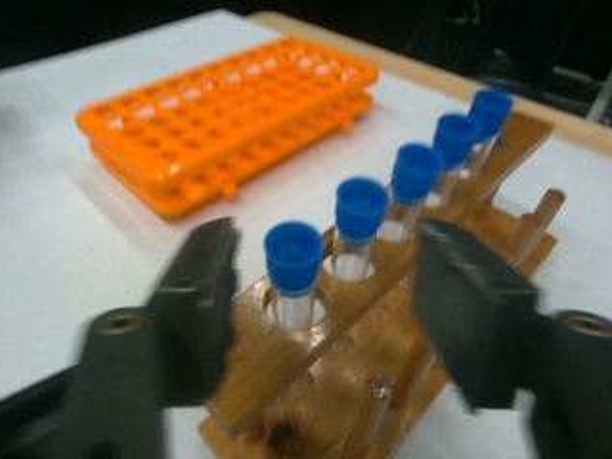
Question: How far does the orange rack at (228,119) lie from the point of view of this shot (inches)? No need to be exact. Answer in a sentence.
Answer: Its depth is about 12 inches.

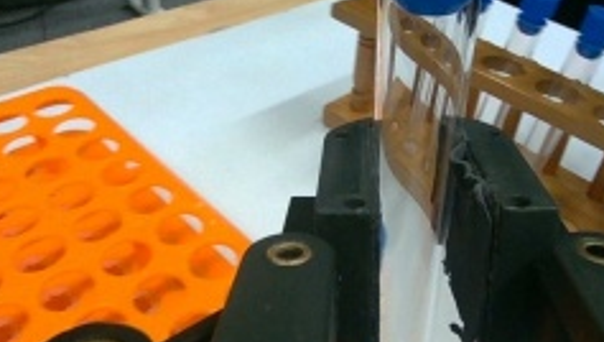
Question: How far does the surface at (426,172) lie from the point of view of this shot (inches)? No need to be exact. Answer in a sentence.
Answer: Its depth is about 3 inches.

